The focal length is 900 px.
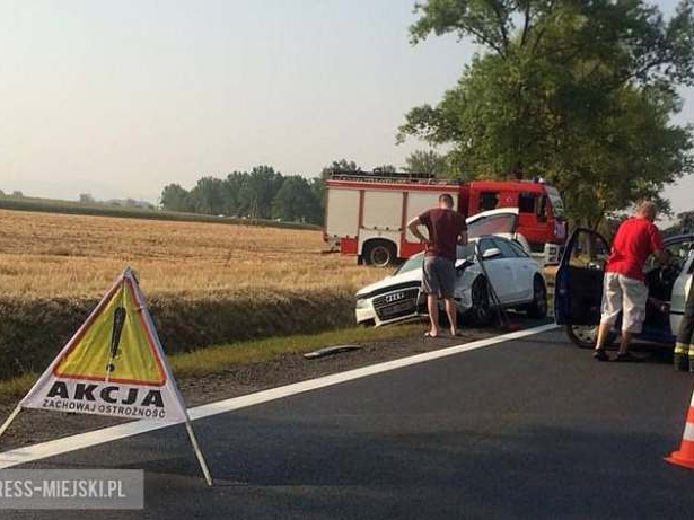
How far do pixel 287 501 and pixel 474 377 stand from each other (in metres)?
4.38

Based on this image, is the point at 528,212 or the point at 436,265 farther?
the point at 528,212

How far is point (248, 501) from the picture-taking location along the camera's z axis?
16.0 feet

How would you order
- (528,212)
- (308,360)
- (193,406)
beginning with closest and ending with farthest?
1. (193,406)
2. (308,360)
3. (528,212)

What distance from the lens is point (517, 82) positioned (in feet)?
98.3

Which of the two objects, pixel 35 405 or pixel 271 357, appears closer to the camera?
pixel 35 405

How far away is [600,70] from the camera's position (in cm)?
3304

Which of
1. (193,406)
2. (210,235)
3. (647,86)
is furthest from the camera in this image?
(210,235)

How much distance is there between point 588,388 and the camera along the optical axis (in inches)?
333

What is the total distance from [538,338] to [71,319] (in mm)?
6441

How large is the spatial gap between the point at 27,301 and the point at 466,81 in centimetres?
2187

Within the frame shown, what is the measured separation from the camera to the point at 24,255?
24714 millimetres

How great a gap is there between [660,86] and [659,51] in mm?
1425

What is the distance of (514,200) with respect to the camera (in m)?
26.0

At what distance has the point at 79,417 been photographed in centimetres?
686

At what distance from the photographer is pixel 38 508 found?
4.80 m

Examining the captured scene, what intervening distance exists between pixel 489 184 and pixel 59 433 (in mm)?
21458

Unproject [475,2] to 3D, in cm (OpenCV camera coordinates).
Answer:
(445, -889, 3087)

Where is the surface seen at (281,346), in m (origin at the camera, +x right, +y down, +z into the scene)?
(-0.82, 1.09, 11.32)

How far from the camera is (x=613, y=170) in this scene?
37780mm

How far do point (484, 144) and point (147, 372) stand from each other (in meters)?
26.0

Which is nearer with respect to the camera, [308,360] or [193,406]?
[193,406]

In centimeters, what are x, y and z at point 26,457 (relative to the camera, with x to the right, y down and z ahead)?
(-199, 123, 566)
